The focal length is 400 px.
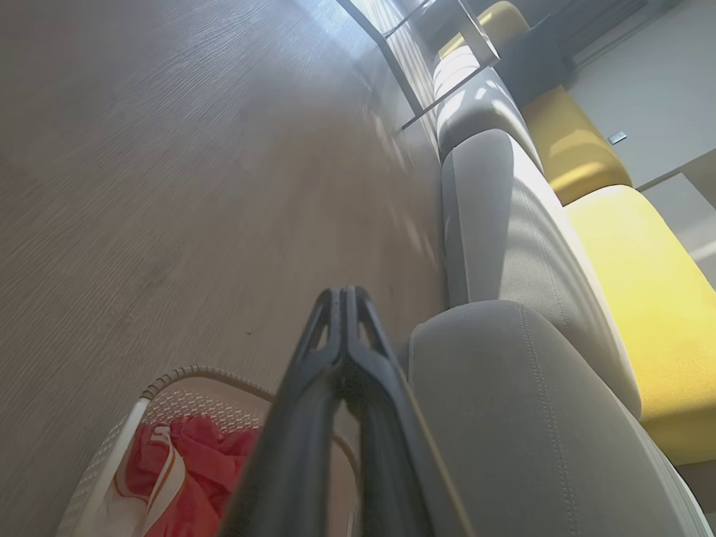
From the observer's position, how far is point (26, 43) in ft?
1.83

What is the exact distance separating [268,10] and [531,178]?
1.07 m

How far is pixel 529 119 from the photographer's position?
2.45 m

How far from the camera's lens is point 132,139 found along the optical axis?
0.63 m

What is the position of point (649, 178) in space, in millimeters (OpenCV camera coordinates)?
(1494, -465, 1976)

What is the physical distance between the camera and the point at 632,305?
1376mm

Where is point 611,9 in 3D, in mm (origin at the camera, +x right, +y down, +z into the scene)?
(2025, -2075, 2974)

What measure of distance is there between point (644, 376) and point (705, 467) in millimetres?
412

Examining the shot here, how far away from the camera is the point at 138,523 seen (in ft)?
1.18

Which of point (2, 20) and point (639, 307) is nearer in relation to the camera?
point (2, 20)

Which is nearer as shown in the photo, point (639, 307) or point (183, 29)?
point (183, 29)

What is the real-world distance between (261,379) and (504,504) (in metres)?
0.37

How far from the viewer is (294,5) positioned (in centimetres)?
138.8

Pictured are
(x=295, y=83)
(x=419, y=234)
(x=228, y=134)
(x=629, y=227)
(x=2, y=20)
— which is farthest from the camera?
(x=629, y=227)

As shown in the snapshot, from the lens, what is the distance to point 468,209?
1.36m

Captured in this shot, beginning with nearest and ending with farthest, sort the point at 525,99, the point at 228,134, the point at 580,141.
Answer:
the point at 228,134 → the point at 580,141 → the point at 525,99

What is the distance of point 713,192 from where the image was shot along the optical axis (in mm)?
1988

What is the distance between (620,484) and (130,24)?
1.14 m

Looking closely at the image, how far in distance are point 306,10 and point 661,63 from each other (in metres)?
2.43

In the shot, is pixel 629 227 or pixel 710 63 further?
pixel 710 63

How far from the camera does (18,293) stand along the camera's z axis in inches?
17.02

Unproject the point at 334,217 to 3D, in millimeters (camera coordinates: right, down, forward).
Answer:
(-60, -130, 979)

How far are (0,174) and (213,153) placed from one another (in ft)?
1.17
